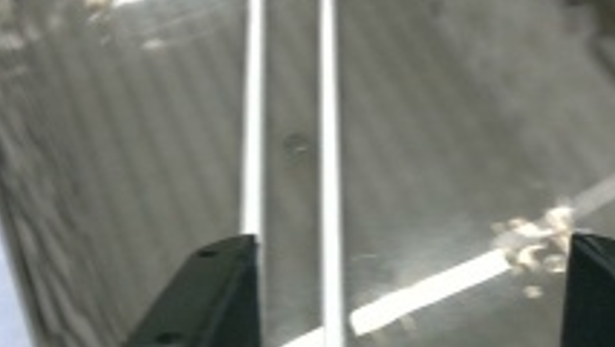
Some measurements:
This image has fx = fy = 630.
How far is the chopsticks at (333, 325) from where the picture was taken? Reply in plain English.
The distance from the camera to the chopsticks at (333, 325) comes out to 19.3 centimetres.

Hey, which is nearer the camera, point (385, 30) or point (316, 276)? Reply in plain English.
For point (385, 30) versus point (316, 276), closer to the camera is point (316, 276).

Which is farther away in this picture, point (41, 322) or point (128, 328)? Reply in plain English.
From the camera's viewpoint, the farther of point (41, 322) and point (128, 328) is point (128, 328).

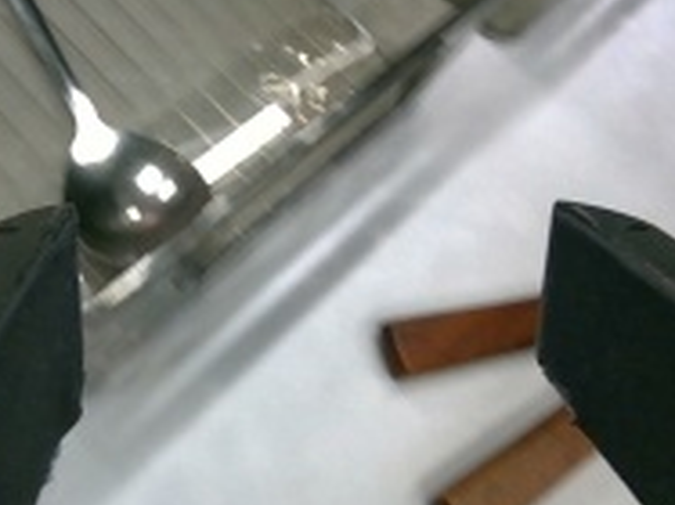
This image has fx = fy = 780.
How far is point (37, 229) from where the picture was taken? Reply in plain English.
The distance from the camera to point (37, 229) comes out to 8.8 centimetres.

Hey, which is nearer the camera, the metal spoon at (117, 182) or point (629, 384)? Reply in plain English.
For the metal spoon at (117, 182) versus point (629, 384), closer to the camera is point (629, 384).

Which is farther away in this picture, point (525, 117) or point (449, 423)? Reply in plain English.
From the camera's viewpoint, the farther of point (525, 117) and point (449, 423) is point (525, 117).

